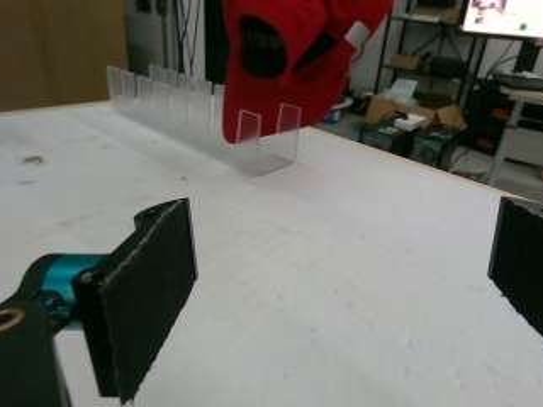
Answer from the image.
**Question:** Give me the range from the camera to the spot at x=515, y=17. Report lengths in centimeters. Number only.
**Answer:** 137.2

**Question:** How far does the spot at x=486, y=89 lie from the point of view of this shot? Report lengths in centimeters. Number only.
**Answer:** 238.9

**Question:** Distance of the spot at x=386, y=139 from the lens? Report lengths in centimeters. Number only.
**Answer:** 163.4

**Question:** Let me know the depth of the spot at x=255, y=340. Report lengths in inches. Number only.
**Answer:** 8.1

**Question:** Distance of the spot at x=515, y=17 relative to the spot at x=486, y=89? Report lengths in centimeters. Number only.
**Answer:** 113.5

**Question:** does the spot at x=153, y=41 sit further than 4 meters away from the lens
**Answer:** no

